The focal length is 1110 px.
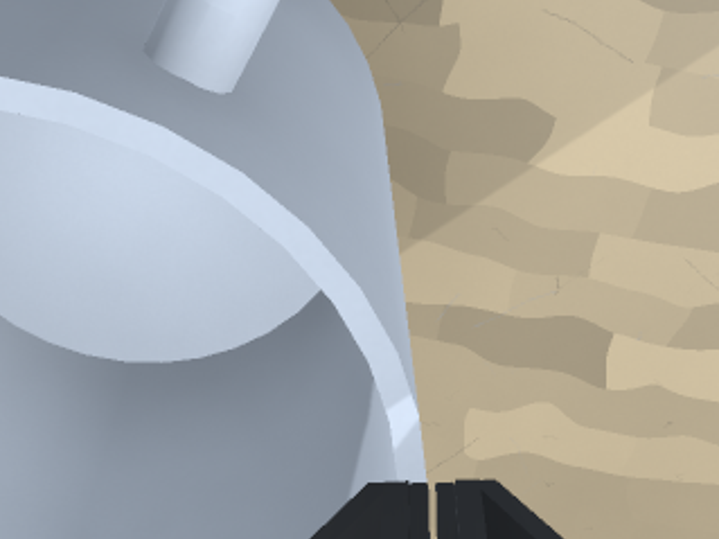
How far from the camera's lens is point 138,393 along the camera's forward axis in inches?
8.30

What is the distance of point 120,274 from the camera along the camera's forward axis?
0.212m

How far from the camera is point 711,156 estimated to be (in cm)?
20.9

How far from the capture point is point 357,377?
0.166m

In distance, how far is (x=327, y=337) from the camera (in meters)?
0.194

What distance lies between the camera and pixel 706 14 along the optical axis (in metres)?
0.197

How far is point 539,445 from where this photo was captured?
0.777 ft

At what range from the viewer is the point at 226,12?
106 mm

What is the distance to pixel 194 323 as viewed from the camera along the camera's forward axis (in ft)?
0.713
